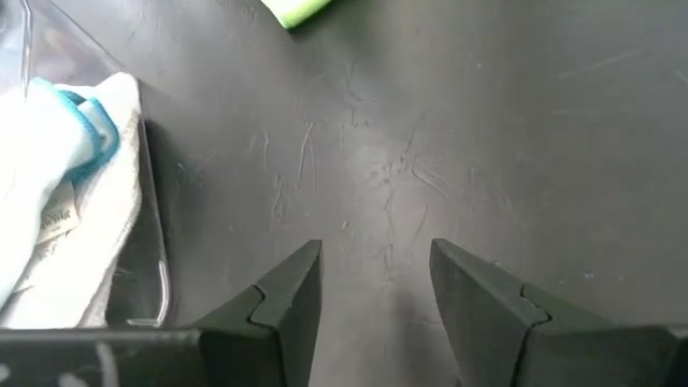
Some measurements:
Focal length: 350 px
Query: Along the approach vector, what's the offset from the TCP to the white towel at (102,225), in cm? Number only.
Result: 8.3
Query: how much left or right till im lined up with the white towel at (102,225)
I need it in cm. Number only. Count right as positive.
Result: -15.0
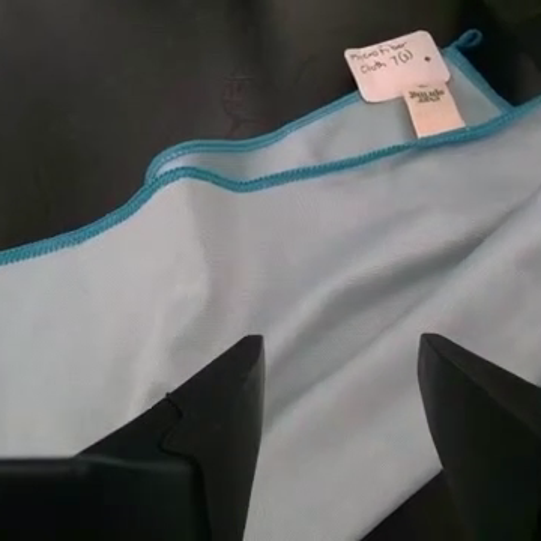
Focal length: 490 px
Query: Along the approach vector, what's the offset from the TCP to the white tag, in cm? Number only.
Result: 18.3
Query: how much left or right till im lined up with the white tag
I need it in cm. Number only. Positive means right.
Result: +3.8
